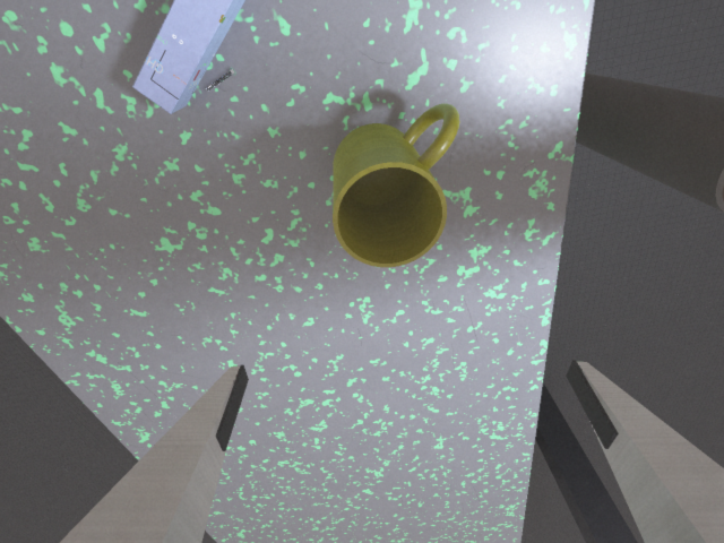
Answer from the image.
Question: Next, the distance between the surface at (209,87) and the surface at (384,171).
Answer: 0.145m

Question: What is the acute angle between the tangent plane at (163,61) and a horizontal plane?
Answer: 0 degrees

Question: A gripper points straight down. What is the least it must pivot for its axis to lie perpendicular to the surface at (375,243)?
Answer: 90 degrees

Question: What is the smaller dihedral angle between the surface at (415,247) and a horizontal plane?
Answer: 89 degrees

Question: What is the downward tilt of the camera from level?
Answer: 56 degrees

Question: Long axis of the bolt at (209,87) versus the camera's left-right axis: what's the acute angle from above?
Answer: 29 degrees

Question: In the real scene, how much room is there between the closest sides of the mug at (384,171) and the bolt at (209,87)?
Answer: 0.089m

